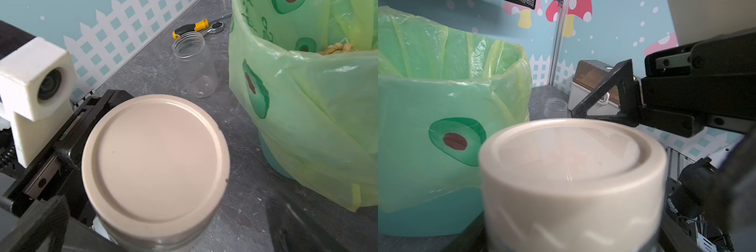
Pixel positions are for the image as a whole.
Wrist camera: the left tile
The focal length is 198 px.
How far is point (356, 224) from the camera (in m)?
0.253
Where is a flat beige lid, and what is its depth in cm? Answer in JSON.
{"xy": [154, 161], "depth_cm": 11.1}
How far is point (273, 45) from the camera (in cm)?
12.5
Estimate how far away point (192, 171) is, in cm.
10.6
